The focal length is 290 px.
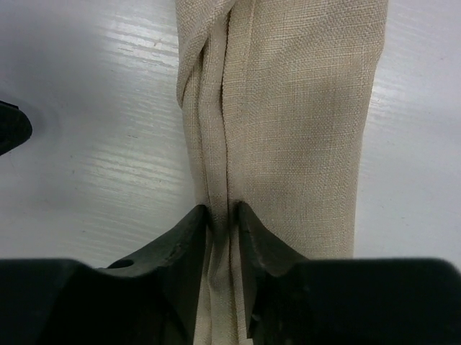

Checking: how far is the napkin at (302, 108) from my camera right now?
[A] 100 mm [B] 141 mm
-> B
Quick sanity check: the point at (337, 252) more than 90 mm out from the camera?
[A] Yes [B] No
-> A
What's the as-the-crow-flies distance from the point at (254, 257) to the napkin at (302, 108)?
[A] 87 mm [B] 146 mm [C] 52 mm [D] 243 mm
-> A
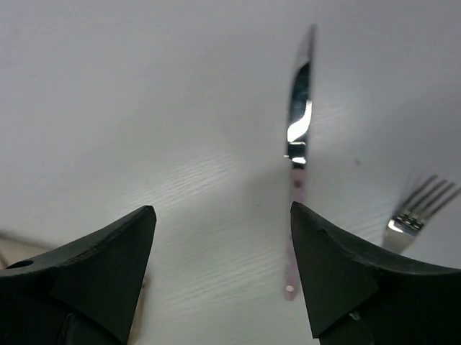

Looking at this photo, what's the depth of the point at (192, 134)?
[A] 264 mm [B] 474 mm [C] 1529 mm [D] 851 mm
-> A
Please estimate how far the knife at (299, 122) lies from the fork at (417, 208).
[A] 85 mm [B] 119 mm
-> B
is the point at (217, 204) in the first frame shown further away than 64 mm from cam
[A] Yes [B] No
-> A
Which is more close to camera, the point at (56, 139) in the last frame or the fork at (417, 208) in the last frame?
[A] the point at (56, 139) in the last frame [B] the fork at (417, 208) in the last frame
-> B
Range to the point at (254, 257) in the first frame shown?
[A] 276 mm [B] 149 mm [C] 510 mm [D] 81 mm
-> D
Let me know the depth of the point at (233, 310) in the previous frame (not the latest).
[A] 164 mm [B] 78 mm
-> A
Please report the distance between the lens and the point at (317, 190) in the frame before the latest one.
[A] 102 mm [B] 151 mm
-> B
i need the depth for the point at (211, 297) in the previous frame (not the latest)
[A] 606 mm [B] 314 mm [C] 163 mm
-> C
